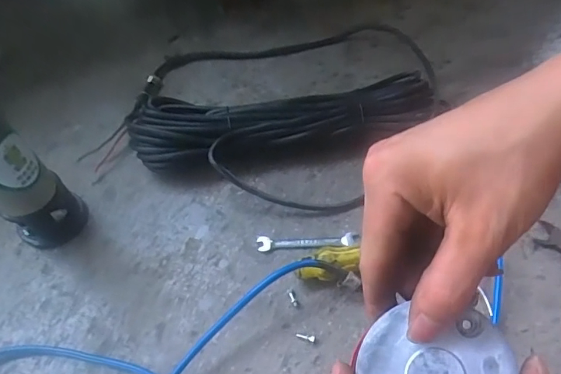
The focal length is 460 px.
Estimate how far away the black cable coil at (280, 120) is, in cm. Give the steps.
Edge pixels: (129, 143), (436, 92)
Real size across the view ≈ 40.1 cm
Size in pixels = sqrt((436 - 129)^2 + (143 - 92)^2) = 311 px
Distance = focal length * real size / size in pixels = 460 * 40.1 / 311 = 59.3 cm
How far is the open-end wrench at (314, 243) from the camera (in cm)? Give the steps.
Edge pixels: (256, 244), (360, 239)
Real size across the view ≈ 11.6 cm
Size in pixels = sqrt((360 - 256)^2 + (244 - 239)^2) = 104 px
Distance = focal length * real size / size in pixels = 460 * 11.6 / 104 = 51.3 cm
